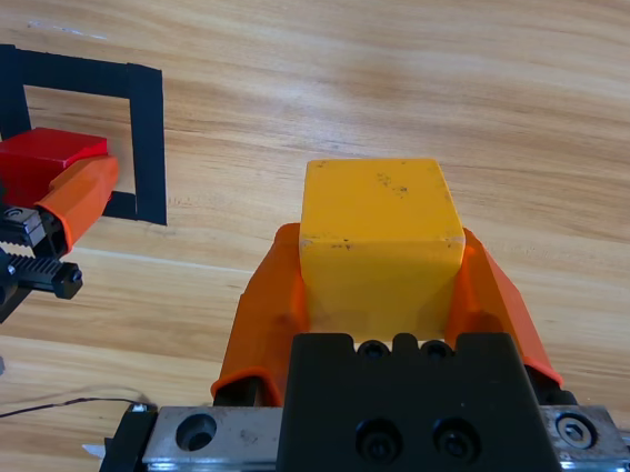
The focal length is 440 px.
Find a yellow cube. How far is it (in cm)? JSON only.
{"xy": [381, 238], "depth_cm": 11.8}
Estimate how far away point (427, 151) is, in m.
0.269
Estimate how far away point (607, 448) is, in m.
0.076
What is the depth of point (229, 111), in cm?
26.0
